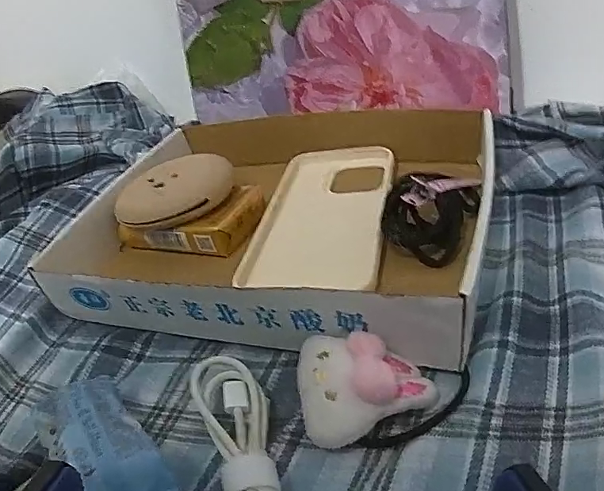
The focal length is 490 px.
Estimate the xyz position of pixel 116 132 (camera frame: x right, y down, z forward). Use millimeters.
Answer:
(-181, -117, 454)

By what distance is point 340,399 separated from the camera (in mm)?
160

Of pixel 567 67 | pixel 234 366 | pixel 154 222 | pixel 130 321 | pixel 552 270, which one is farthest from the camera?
pixel 567 67

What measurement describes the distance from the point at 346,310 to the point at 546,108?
0.869ft

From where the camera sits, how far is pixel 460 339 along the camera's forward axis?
0.169 metres

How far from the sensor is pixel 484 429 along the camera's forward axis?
15.8cm

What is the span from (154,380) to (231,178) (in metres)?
0.136

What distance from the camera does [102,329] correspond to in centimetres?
25.2

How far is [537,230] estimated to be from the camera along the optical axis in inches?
9.80

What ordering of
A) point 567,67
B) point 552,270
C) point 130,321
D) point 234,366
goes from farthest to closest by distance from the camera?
1. point 567,67
2. point 130,321
3. point 552,270
4. point 234,366

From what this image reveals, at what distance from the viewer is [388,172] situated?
0.313 meters

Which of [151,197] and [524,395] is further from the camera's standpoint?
[151,197]

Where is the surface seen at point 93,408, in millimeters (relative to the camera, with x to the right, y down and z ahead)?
(-80, 60, 166)

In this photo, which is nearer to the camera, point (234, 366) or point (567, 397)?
point (567, 397)

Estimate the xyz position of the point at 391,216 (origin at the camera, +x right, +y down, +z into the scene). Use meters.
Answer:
(0.046, -0.016, 0.250)

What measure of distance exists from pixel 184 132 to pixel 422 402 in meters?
0.297

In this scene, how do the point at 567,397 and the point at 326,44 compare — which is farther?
the point at 326,44

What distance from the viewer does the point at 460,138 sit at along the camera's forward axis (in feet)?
0.997

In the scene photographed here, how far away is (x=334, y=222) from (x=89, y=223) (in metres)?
0.157

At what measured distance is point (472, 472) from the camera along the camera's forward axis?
5.72 inches

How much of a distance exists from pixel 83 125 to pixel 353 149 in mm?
302

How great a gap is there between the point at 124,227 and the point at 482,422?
0.806 ft

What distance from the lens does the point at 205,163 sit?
0.316 m
